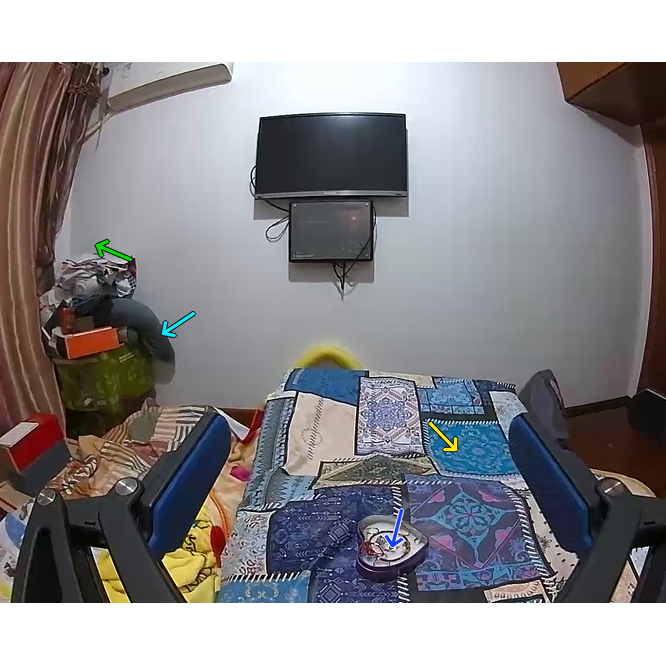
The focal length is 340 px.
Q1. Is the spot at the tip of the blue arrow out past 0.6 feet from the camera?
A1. Yep.

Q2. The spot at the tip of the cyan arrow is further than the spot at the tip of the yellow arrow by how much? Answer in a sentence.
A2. Seen from the camera, the spot at the tip of the cyan arrow lies further off than the spot at the tip of the yellow arrow by about 2.8 feet.

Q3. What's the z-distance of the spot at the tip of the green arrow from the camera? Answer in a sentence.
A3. The scene depth at the spot at the tip of the green arrow is 5.4 feet.

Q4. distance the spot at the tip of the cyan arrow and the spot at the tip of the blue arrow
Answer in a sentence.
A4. A straight line from the spot at the tip of the cyan arrow to the spot at the tip of the blue arrow would be 5.2 feet long.

